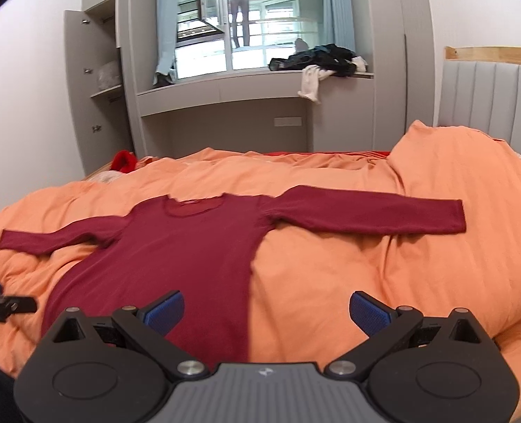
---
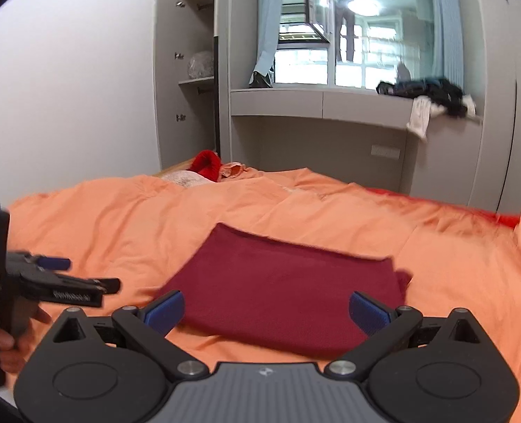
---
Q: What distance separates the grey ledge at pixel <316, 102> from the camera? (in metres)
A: Roughly 1.68 m.
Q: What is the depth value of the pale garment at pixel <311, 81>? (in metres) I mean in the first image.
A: That's 1.67 m.
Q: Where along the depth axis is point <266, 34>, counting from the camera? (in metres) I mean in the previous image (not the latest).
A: Roughly 2.72 m.
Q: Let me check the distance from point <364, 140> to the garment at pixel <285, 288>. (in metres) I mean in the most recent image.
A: approx 2.09 m
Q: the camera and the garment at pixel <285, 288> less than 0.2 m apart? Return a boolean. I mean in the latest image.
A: false
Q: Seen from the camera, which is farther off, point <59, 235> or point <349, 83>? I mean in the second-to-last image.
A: Farther: point <349, 83>
